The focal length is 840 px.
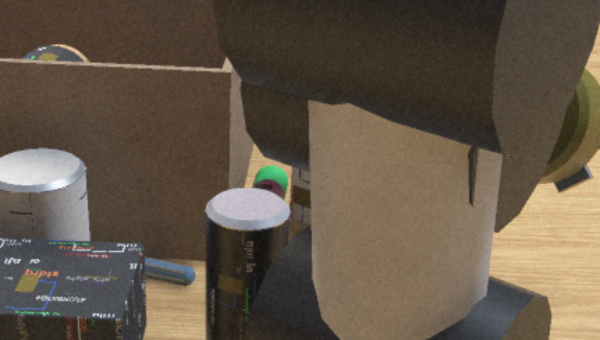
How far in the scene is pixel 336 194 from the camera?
0.36 meters

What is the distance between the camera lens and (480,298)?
391 mm

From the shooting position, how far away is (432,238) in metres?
0.35

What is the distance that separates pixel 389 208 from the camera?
0.34 meters

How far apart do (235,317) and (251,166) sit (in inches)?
15.07

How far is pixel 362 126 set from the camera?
1.085 ft

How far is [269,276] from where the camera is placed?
0.42m

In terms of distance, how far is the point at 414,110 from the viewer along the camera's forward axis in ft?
1.01

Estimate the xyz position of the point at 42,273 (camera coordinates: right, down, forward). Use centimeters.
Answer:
(-17.3, 7.0, 55.1)

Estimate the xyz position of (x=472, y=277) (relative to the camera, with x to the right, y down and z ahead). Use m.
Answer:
(0.075, 0.047, 0.374)

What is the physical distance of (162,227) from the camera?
703 mm

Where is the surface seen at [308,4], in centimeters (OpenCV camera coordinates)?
(0.3, -5.9, 30.4)

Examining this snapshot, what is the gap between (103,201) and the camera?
0.69 metres
